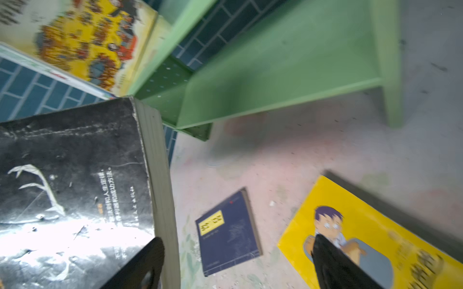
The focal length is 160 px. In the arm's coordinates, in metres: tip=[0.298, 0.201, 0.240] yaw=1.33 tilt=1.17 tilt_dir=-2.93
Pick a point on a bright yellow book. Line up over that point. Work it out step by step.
Bright yellow book: pixel (402, 262)
Where the gripper would land: (344, 244)
Error right in the picture ≈ 0.056 m
Error up in the picture ≈ -0.018 m
Picture right, in the arm's axes = (cos(yaw), sin(yaw)) = (cos(1.33), sin(1.33)) = (0.238, 0.971)
Picture up, in the arm's axes = (-sin(yaw), cos(yaw)) = (-0.971, 0.238)
Move = error right · picture right + error up · picture up = 0.056 · (0.238, 0.971) + (-0.018) · (-0.971, 0.238) = (0.031, 0.050) m
New position = tip + move = (0.298, 0.201) + (0.031, 0.050) = (0.329, 0.251) m
Length of the move = √(0.031² + 0.050²) = 0.059 m
Lined up before moving (within 0.02 m)? 0.059 ≥ 0.02, so no
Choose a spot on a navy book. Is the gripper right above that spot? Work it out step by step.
Navy book: pixel (227, 233)
Where the gripper would land: (344, 244)
Error right in the picture ≈ -0.246 m
Error up in the picture ≈ 0.025 m
Picture right, in the arm's axes = (cos(yaw), sin(yaw)) = (cos(1.33), sin(1.33)) = (0.238, 0.971)
Picture up, in the arm's axes = (-sin(yaw), cos(yaw)) = (-0.971, 0.238)
Move = error right · picture right + error up · picture up = -0.246 · (0.238, 0.971) + 0.025 · (-0.971, 0.238) = (-0.083, -0.233) m
New position = tip + move = (0.298, 0.201) + (-0.083, -0.233) = (0.215, -0.032) m
Length of the move = √((-0.083)² + (-0.233)²) = 0.247 m
Lined up (within 0.02 m)? 0.247 ≥ 0.02, so no
